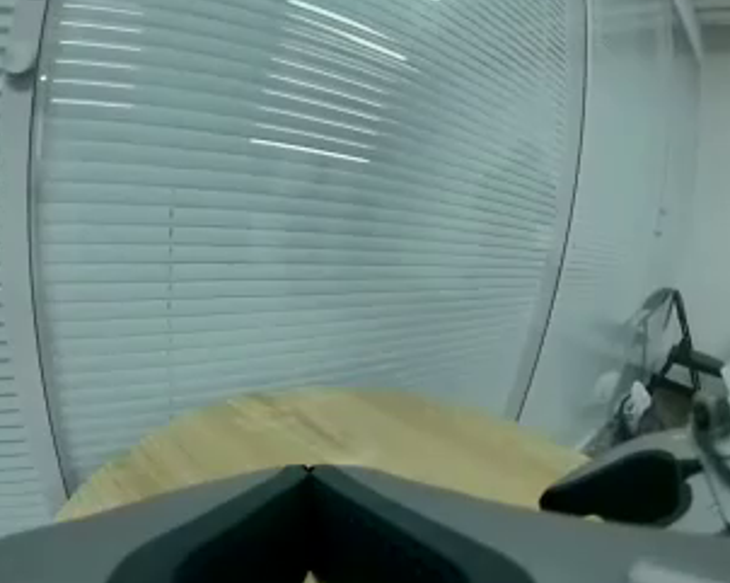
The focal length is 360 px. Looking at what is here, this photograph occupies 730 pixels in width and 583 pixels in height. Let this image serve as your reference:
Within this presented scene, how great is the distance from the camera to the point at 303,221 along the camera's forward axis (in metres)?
0.485

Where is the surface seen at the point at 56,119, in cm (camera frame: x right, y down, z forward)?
(-31.3, -18.0, 27.0)

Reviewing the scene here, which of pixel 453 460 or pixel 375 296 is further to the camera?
pixel 375 296

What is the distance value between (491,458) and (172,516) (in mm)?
455

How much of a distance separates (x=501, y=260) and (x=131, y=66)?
2.515 feet

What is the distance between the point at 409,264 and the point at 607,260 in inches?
38.32

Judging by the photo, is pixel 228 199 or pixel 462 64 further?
pixel 462 64

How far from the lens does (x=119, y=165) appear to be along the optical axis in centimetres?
32.6

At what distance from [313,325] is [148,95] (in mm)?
384

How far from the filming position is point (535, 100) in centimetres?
73.5

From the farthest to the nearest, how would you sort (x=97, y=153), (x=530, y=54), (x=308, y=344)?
(x=530, y=54) > (x=308, y=344) > (x=97, y=153)

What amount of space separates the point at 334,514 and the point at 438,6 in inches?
26.74

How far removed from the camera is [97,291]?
35.1cm

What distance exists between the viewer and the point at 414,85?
0.525 metres

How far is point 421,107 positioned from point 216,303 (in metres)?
0.433

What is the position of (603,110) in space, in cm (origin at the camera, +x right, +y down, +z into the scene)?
(71.1, -50.6, 93.4)

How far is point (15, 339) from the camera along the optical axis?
11.73 inches

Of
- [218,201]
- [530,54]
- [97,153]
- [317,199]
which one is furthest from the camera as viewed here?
[530,54]

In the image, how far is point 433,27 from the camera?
512mm

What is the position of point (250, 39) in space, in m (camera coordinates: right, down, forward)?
(-0.126, -0.302, 0.363)

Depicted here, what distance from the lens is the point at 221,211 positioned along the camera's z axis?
413 mm

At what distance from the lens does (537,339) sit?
105.3 cm

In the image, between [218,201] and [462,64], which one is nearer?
[218,201]
